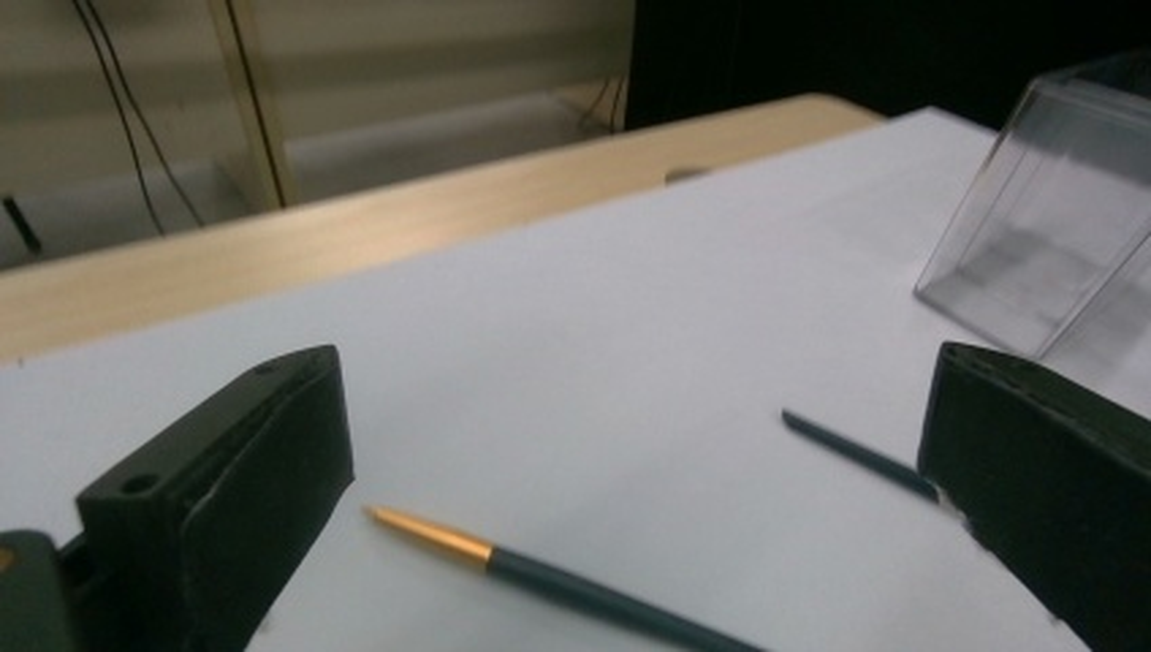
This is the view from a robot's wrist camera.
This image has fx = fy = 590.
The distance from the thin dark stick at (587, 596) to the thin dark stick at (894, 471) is 114 mm.
